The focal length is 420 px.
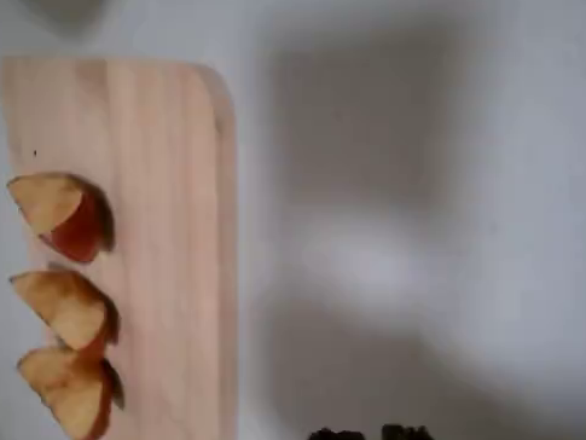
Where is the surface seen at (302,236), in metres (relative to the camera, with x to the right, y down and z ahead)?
(0.003, 0.005, 0.125)

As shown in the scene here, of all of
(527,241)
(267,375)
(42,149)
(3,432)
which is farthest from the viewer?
(3,432)

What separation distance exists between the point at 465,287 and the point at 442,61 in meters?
0.050

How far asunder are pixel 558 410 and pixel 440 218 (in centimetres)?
5.0

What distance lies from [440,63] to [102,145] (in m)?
0.131

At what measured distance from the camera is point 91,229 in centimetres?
16.2

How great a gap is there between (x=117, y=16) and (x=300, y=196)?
3.96 inches

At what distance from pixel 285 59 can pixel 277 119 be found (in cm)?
1.5

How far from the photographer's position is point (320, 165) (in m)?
0.117

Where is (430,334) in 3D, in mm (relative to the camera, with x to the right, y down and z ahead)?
(35, 29, 106)

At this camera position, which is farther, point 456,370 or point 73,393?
point 73,393

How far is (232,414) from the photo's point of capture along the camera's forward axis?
0.518ft

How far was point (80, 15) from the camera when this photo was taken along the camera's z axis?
0.572 feet

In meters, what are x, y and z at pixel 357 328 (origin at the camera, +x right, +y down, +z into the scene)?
(0.019, 0.031, 0.119)

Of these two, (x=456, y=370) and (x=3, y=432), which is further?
(x=3, y=432)

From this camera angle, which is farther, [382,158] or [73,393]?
[73,393]

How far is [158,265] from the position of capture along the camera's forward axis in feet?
0.530

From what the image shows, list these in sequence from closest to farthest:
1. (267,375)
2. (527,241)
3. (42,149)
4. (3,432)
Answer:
(527,241)
(267,375)
(42,149)
(3,432)

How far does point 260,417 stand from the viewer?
0.154 m

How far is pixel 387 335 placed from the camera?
0.373 feet

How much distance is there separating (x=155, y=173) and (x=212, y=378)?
0.080 m

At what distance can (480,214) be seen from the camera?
0.310 feet

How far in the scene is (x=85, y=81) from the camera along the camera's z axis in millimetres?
169
